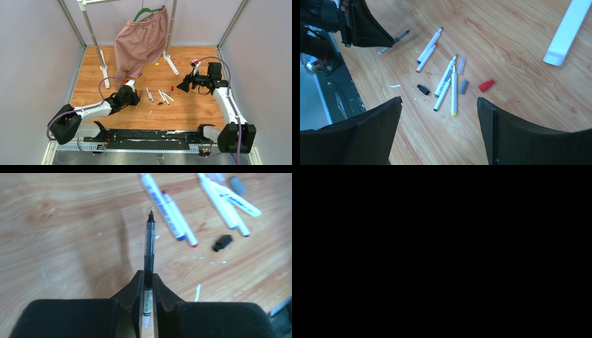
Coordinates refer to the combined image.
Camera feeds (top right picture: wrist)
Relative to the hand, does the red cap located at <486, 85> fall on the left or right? right
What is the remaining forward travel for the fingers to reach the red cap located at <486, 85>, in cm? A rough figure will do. 11 cm
